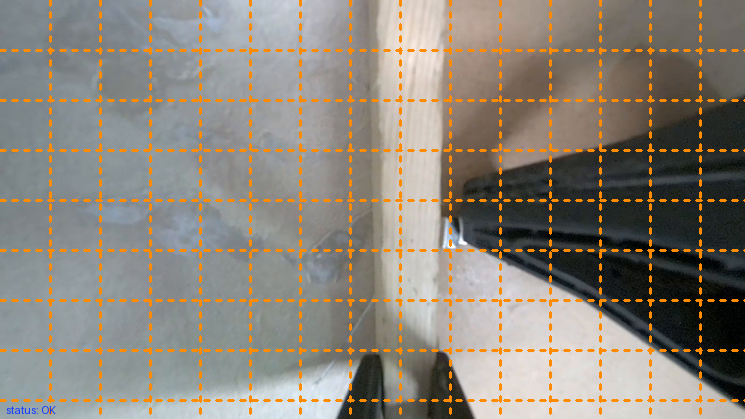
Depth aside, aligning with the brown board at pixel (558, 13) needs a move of 1.7 inches right and 3.5 inches up.
